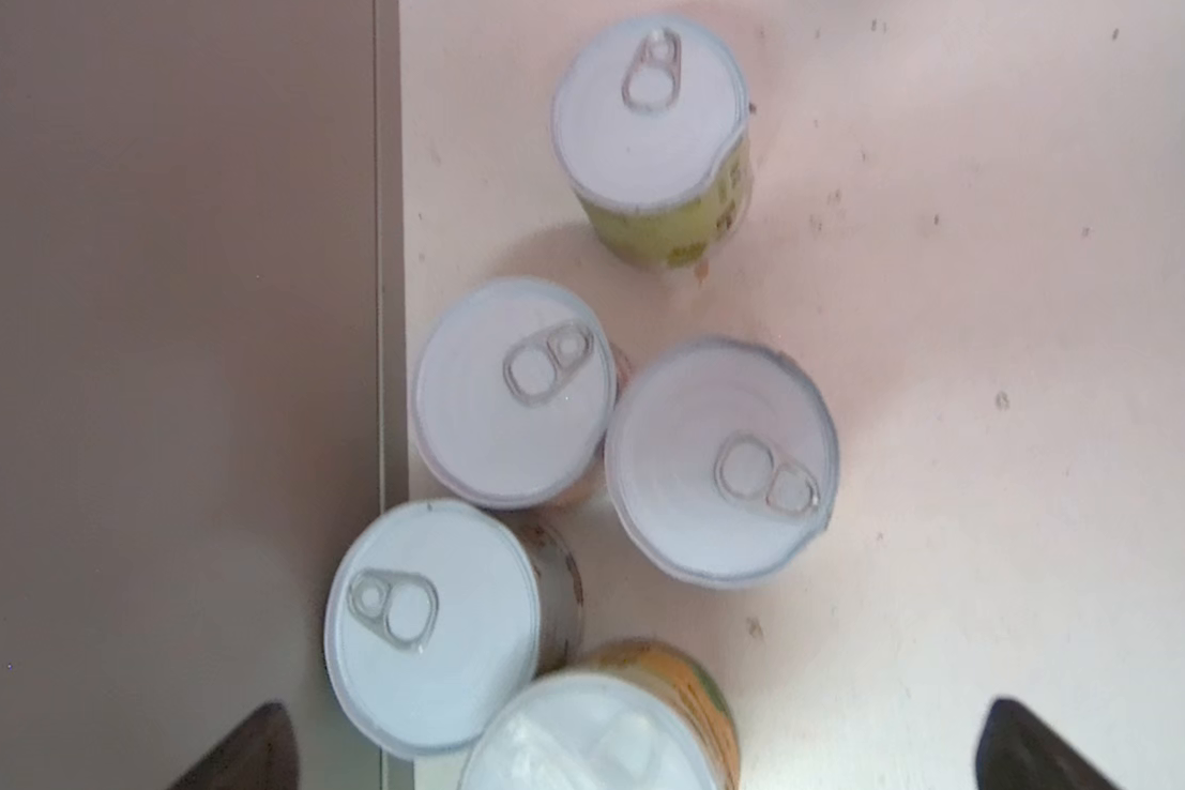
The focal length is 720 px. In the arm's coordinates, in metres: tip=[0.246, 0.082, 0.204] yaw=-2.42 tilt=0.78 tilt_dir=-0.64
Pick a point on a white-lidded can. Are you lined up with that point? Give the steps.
White-lidded can: pixel (719, 452)
Going straight down, the gripper lands at: (722, 623)
Error right in the picture ~ 0.006 m
Error up in the picture ~ 0.052 m
Picture right, in the arm's axes = (cos(yaw), sin(yaw)) = (cos(-2.42), sin(-2.42)) = (-0.751, -0.661)
Picture up, in the arm's axes = (-sin(yaw), cos(yaw)) = (0.661, -0.751)
Move = error right * picture right + error up * picture up = 0.006 * (-0.751, -0.661) + 0.052 * (0.661, -0.751) = (0.030, -0.043) m
Target = tip + move = (0.246, 0.082) + (0.030, -0.043) = (0.276, 0.039) m
Distance to move = sqrt(0.030**2 + (-0.043)**2) = 0.052 m
Lined up (within 0.02 m)? 0.052 >= 0.02, so no
